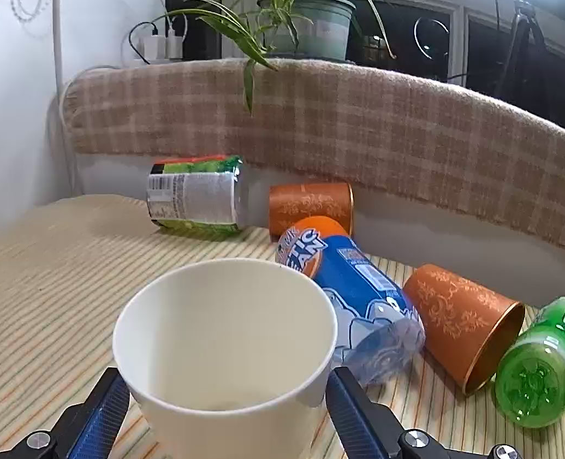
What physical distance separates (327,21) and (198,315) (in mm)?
452

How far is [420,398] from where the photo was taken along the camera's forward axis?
18.6 cm

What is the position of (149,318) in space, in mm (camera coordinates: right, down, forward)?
(-49, 33, 115)

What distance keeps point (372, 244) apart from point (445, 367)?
0.660ft

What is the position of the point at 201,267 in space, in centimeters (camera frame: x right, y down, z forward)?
(-3.2, 1.5, 12.9)

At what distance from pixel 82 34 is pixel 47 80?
112 millimetres

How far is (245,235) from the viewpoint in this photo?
0.361 m

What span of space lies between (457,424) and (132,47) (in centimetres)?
73.4

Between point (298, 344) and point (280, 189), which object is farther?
point (280, 189)

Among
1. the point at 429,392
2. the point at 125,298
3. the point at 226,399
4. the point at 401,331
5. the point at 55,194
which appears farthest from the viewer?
the point at 55,194

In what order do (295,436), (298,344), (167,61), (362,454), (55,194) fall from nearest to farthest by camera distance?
1. (362,454)
2. (295,436)
3. (298,344)
4. (55,194)
5. (167,61)

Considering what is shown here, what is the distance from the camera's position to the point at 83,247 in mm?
312

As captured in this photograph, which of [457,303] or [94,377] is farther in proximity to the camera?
[457,303]

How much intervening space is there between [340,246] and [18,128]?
1.656 feet

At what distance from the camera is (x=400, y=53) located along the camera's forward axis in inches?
36.92

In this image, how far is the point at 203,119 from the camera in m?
0.396

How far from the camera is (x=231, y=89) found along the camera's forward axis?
1.207ft

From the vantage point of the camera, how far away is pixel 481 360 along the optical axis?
199mm

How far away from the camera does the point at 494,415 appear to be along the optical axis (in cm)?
17.1

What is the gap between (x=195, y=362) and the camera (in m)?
0.135

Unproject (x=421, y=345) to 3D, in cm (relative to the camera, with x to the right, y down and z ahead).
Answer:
(8.7, 6.6, 18.3)

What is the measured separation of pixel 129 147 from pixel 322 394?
1.496 feet
